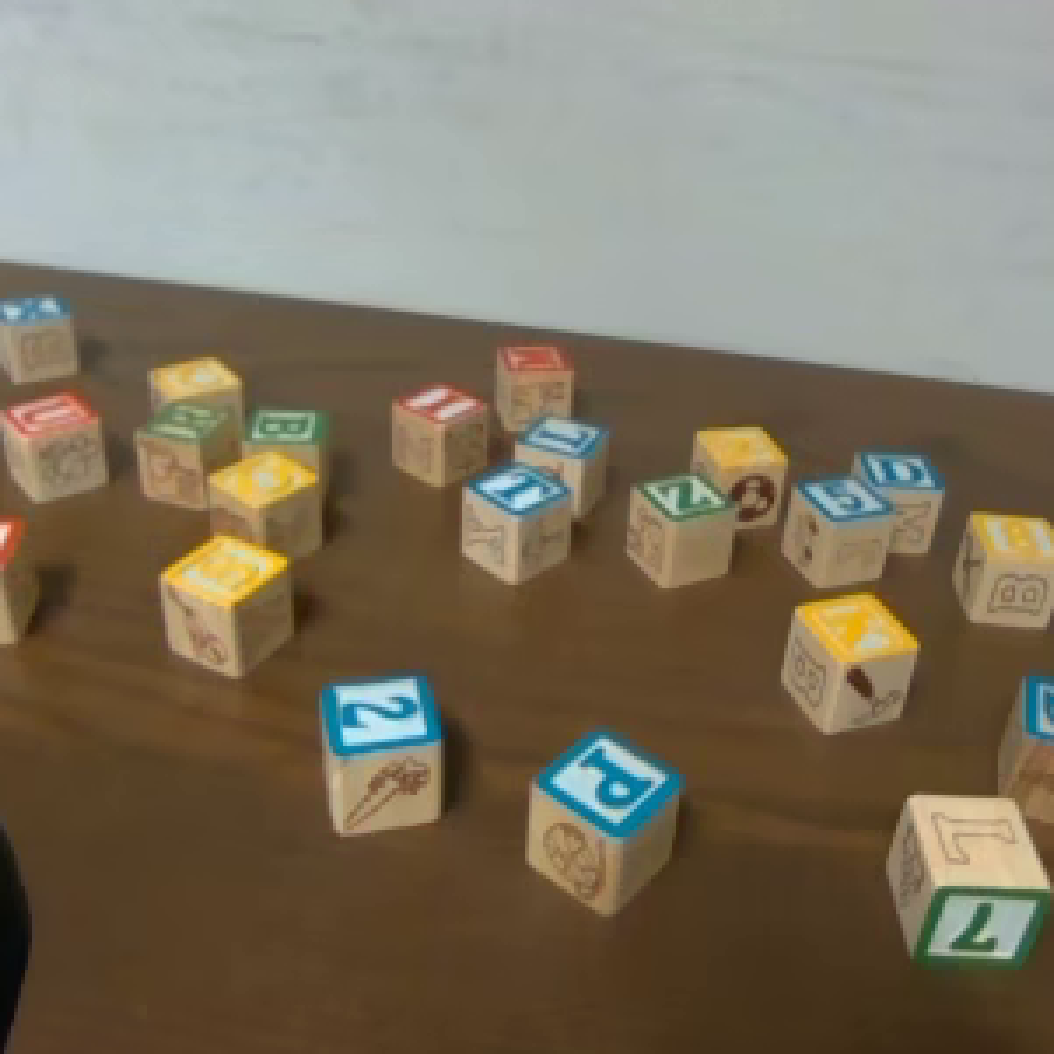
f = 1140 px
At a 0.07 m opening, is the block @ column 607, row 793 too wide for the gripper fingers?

Nope.

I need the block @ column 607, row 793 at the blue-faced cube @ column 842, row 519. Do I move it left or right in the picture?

right

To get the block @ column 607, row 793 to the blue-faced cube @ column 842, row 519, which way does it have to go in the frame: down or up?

up

